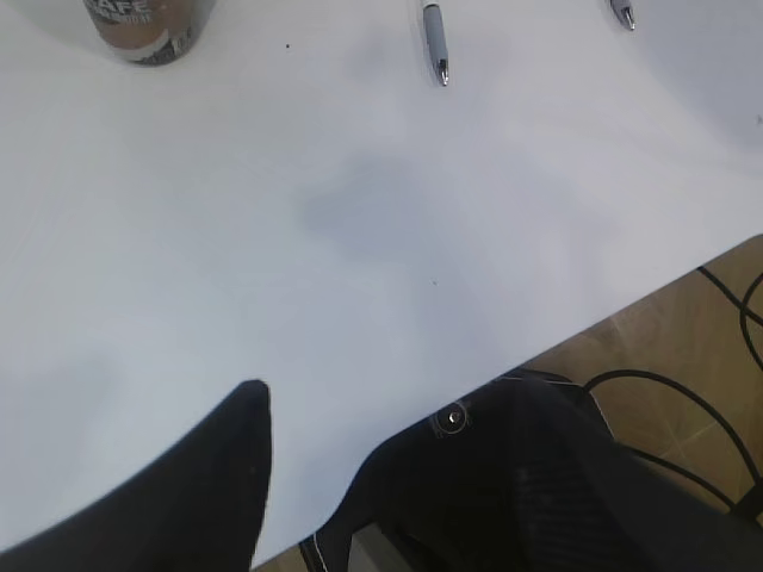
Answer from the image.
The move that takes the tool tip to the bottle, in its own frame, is 0.132 m left, 0.076 m up and 0.247 m forward.
